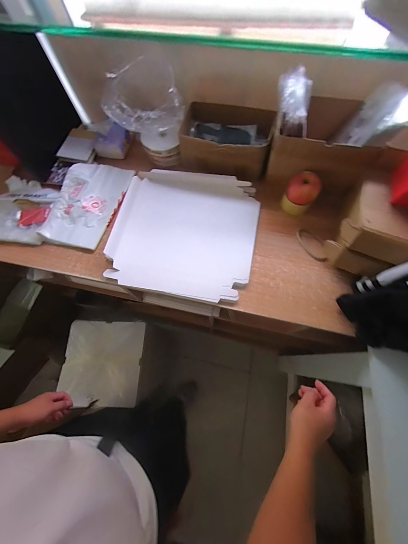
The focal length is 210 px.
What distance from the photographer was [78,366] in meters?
0.751

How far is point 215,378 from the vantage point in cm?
117.8

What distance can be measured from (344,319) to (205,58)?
0.785 m

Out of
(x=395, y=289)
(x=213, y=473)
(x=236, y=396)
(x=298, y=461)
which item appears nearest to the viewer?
(x=298, y=461)

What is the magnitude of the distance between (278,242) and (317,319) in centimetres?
22.5

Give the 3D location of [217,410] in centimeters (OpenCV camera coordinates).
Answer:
(6.8, 72.1, 109.2)

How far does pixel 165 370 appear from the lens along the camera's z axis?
112.5 cm

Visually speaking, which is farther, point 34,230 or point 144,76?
point 34,230

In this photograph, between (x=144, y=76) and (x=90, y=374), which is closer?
(x=144, y=76)

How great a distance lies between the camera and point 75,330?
0.785 metres

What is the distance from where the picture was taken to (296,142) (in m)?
0.507

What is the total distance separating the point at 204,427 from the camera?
1.045 m

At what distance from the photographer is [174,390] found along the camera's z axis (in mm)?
1125

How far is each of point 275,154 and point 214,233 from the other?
0.259 metres

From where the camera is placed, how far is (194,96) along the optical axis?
27.02 inches

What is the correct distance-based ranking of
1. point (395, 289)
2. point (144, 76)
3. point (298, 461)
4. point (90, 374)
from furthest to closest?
point (90, 374), point (144, 76), point (395, 289), point (298, 461)

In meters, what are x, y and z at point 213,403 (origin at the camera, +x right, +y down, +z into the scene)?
(0.048, 0.698, 1.113)

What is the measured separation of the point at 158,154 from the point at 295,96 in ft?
1.295

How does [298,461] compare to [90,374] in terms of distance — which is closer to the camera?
[298,461]

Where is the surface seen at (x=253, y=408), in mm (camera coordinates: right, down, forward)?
(247, 681, 1049)

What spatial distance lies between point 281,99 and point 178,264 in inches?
17.96

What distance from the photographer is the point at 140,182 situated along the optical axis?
25.28 inches

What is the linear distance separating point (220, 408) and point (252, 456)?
24.8cm
